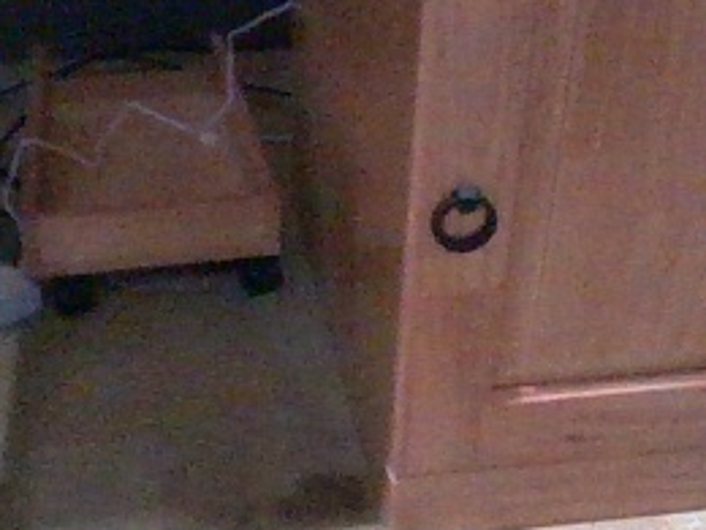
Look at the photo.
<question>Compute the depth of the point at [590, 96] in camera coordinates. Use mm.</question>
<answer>644 mm</answer>
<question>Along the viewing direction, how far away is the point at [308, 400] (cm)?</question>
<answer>95.0 cm</answer>
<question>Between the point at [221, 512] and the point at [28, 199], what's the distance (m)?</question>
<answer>0.440 m</answer>
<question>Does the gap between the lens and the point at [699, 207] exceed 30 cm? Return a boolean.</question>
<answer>true</answer>
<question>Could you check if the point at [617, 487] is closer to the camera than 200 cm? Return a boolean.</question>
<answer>true</answer>
